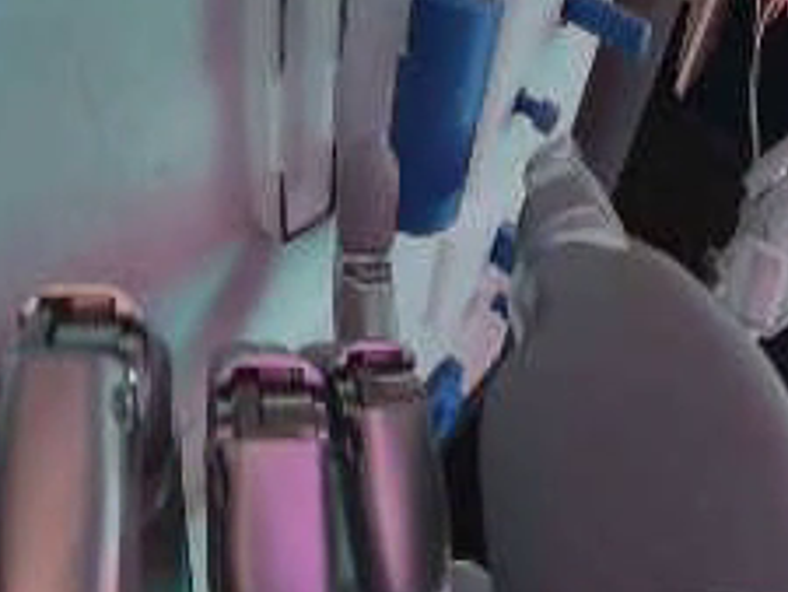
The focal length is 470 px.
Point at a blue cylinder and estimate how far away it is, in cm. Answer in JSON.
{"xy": [439, 71], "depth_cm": 11.6}
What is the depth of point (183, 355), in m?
0.12
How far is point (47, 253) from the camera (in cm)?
7.4
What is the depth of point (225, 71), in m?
0.09
